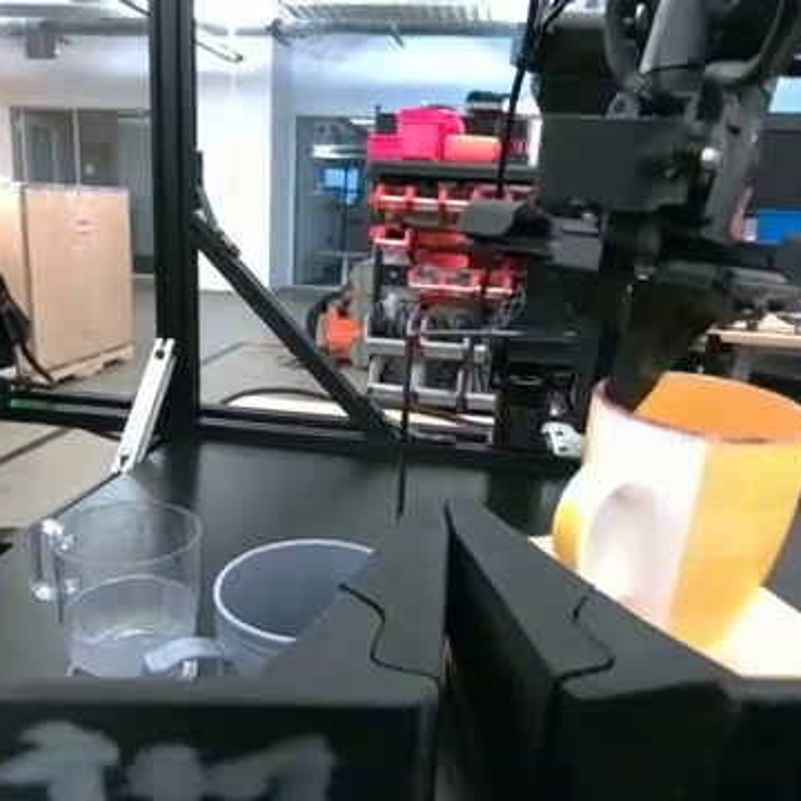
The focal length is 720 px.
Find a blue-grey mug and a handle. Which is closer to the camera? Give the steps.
Blue-grey mug: pixel (274, 588), depth ≈ 34.5 cm
Handle: pixel (196, 648), depth ≈ 28.0 cm
Depths: 28.0 < 34.5
Closer to the camera: handle
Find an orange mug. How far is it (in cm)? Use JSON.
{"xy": [675, 510], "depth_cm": 28.0}
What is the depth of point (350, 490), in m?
0.644
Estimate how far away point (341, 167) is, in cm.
463.0
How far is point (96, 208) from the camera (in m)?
3.561
